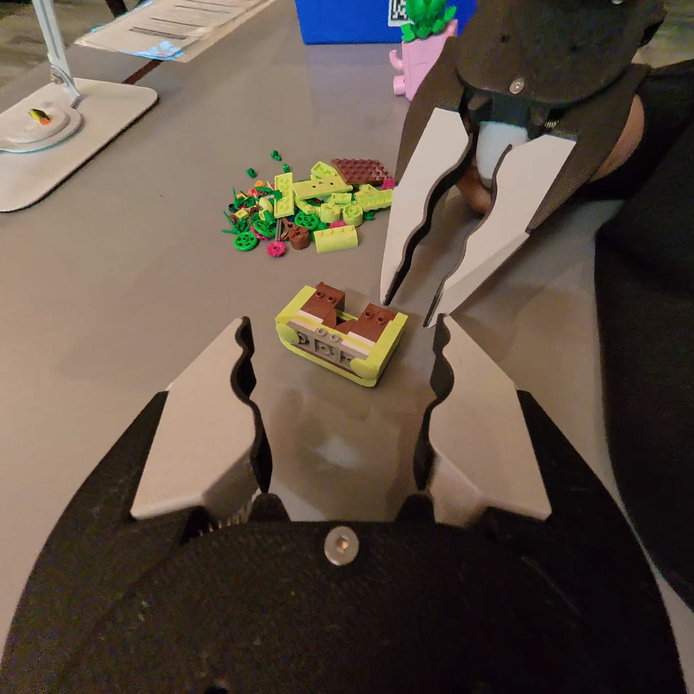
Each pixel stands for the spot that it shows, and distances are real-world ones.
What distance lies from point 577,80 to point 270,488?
0.235 metres

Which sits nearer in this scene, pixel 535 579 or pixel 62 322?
pixel 535 579

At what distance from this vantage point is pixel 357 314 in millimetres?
200

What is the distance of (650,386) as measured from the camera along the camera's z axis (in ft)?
0.486

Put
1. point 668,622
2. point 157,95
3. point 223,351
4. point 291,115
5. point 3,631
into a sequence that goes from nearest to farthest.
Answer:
1. point 668,622
2. point 223,351
3. point 3,631
4. point 291,115
5. point 157,95

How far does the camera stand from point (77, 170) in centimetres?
29.1

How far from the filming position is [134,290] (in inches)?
8.59

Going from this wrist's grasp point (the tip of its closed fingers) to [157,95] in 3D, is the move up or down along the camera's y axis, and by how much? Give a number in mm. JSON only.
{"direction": "up", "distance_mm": 288}

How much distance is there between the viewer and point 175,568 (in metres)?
0.047

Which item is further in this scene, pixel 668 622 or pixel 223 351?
pixel 223 351

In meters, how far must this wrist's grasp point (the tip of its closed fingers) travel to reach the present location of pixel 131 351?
0.151

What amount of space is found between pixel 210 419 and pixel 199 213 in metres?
0.240

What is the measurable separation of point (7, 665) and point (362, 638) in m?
0.050

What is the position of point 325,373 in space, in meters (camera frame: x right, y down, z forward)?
(-0.014, 0.017, 0.181)

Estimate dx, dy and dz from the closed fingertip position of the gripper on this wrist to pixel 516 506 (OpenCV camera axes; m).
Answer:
(0.035, 0.047, -0.093)

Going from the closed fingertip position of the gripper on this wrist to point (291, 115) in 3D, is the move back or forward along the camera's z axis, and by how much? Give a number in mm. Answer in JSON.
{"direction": "forward", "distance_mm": 167}

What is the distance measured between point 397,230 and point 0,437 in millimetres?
261

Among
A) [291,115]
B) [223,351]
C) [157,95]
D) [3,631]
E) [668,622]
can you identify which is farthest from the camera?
[157,95]

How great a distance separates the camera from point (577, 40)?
0.123 metres

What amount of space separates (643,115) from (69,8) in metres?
4.620

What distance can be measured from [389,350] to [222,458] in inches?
4.03

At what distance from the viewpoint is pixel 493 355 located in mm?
181

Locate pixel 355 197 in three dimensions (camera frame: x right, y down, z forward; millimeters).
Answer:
(7, -124, 241)

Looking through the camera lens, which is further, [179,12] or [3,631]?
[179,12]

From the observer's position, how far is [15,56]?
219.8 centimetres

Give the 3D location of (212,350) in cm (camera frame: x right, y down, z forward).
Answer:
(-4.9, 0.1, 10.6)

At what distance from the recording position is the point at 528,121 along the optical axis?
0.140 meters
